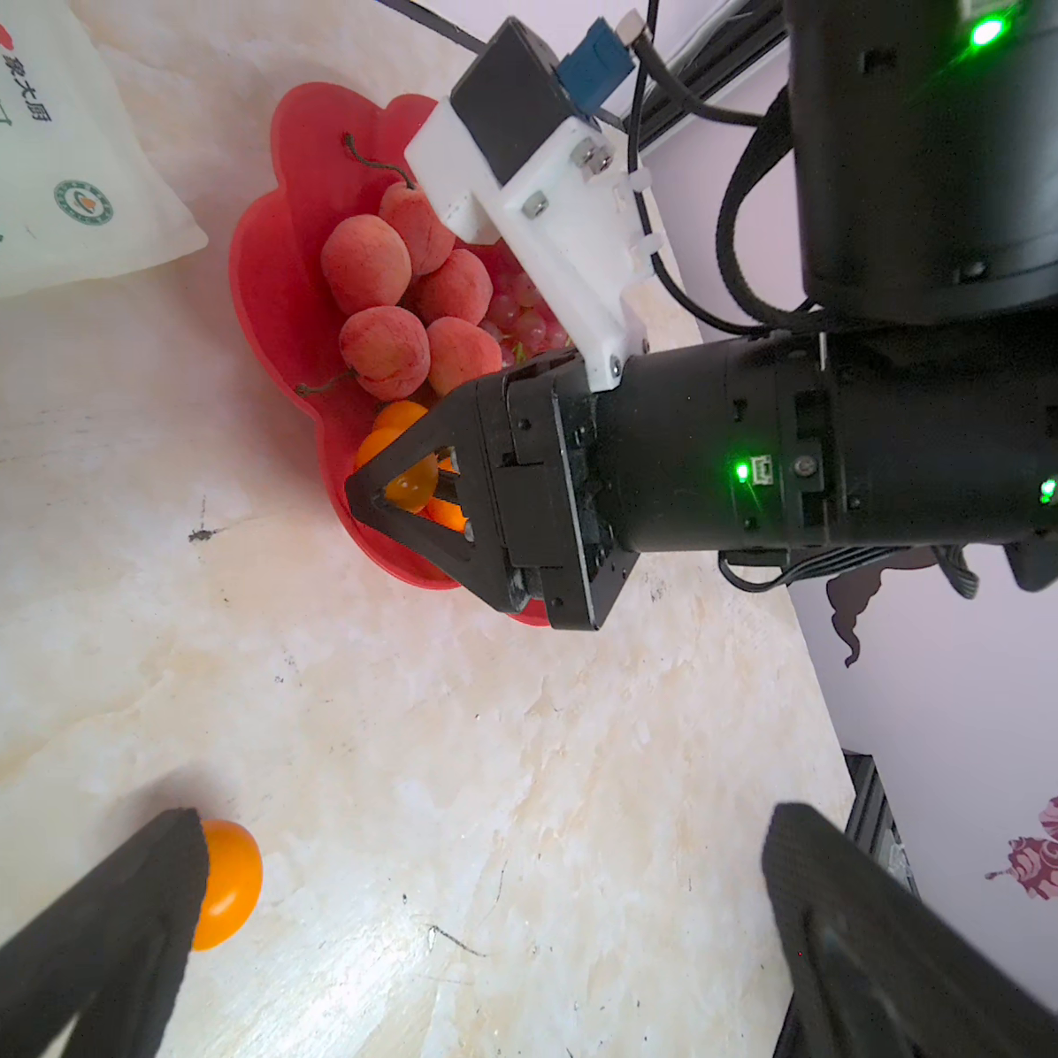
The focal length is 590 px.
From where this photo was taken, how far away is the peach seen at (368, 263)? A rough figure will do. 27 centimeters
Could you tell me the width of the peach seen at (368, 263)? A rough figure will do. 4 centimeters
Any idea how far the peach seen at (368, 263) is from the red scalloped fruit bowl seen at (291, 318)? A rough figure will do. 4 centimeters
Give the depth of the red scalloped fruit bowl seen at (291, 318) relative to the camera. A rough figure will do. 25 centimeters
